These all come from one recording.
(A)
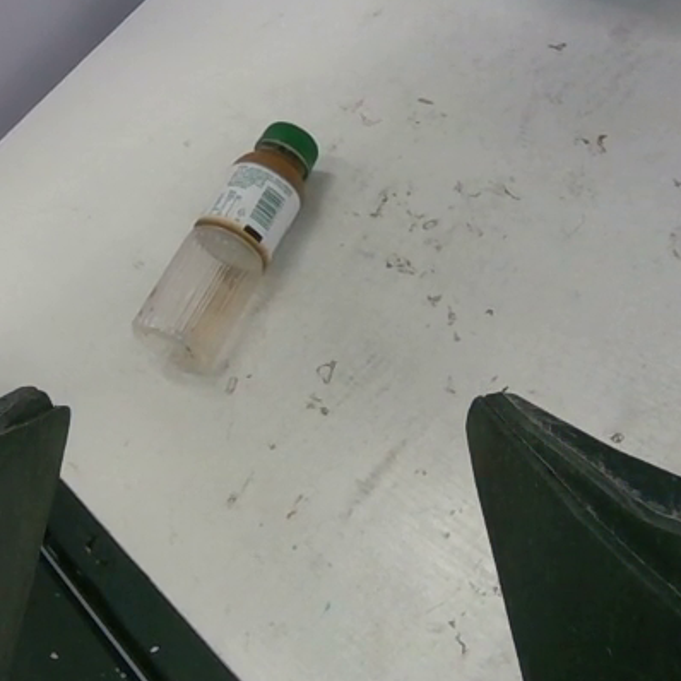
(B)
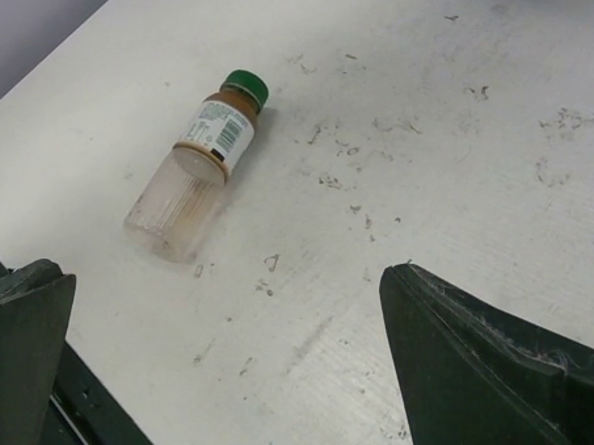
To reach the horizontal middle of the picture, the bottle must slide right.
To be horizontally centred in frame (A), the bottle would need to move right.
